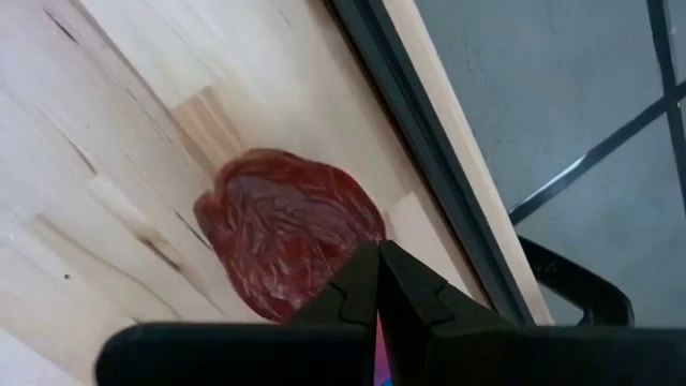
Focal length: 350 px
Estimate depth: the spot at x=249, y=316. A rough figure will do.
21 centimeters.
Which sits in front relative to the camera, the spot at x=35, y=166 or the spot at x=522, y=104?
The spot at x=35, y=166.
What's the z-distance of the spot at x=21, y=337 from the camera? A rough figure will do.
18 centimeters.
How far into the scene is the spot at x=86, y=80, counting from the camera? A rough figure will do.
16 centimeters.
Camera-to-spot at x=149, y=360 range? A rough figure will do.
3 centimeters.
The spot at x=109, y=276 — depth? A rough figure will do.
18 centimeters.
